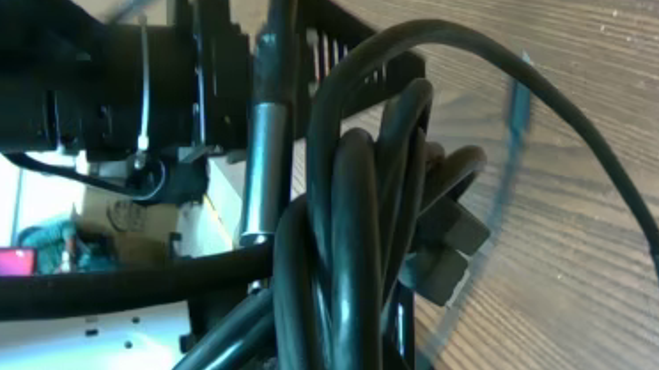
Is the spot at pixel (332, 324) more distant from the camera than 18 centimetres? no
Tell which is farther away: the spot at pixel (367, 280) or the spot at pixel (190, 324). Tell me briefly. Looks like the spot at pixel (190, 324).
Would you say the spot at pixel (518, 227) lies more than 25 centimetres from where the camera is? yes
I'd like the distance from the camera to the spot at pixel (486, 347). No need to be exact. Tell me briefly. Estimated at 40 centimetres.
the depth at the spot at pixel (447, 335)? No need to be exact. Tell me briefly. Somewhere near 44 centimetres.
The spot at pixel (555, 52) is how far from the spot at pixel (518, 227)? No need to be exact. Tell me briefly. That's roughly 12 centimetres.
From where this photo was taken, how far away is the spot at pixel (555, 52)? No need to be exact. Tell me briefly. About 37 centimetres from the camera.
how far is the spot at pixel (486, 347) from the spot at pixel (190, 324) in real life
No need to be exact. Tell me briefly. I get 21 centimetres.
